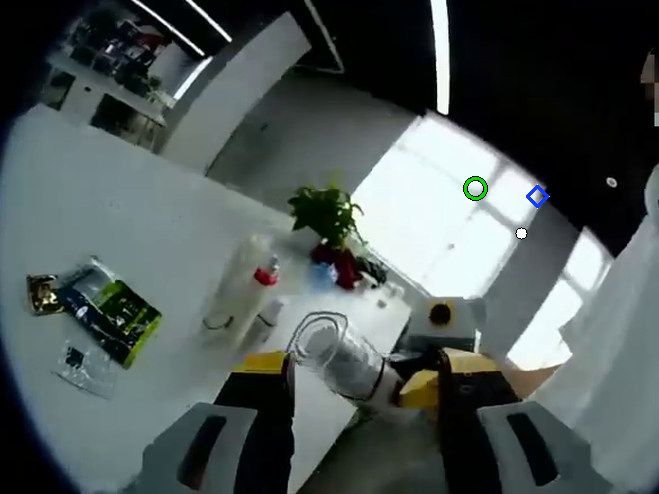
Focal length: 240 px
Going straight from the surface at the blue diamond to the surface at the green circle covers 0.78 m.
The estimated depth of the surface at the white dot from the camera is 1.87 m.
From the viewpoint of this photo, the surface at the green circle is 2.12 m away.
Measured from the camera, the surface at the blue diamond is 1.83 m away.
